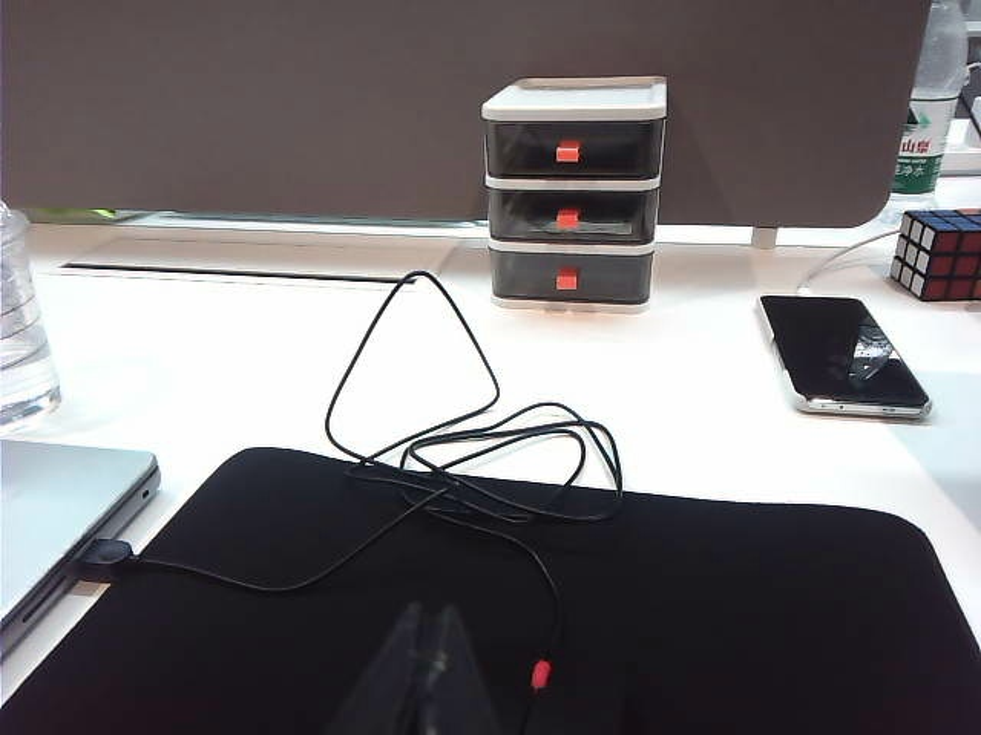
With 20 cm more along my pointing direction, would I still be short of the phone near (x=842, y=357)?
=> yes
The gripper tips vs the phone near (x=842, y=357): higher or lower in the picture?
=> lower
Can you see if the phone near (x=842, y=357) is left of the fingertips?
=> no
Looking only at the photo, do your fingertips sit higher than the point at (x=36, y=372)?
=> no
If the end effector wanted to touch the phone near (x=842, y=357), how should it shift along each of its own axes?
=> 22.5 cm right, then 15.2 cm down, then 33.4 cm forward
